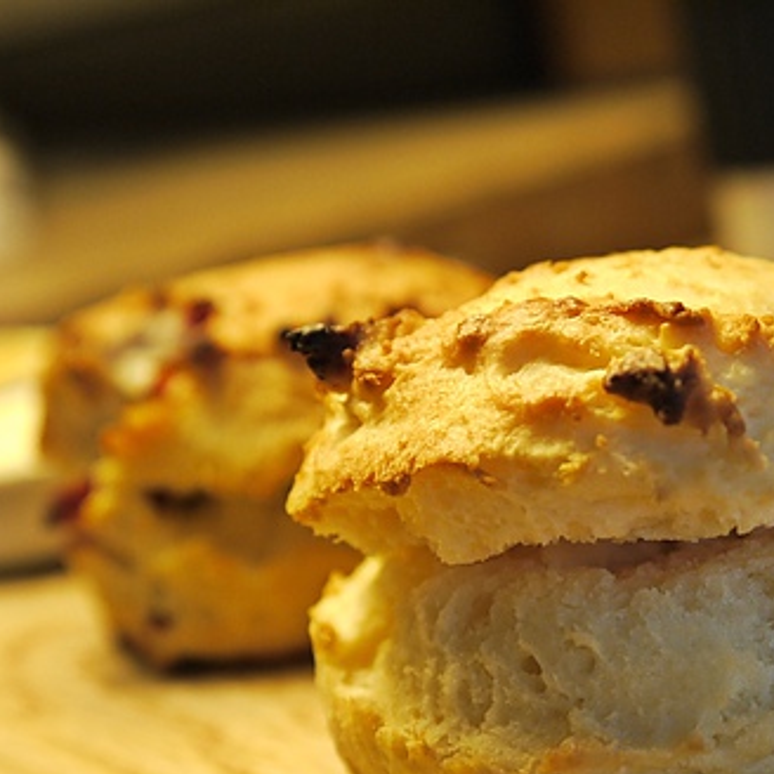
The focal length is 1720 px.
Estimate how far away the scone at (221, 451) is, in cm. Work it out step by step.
Endpoints: (482, 273), (124, 648)
Real size ~ 7.2 cm
Size in pixels = sqrt((482 - 124)**2 + (648 - 273)**2) = 518 px
Depth = focal length * real size / size in pixels = 1720 * 7.2 / 518 = 23.9 cm
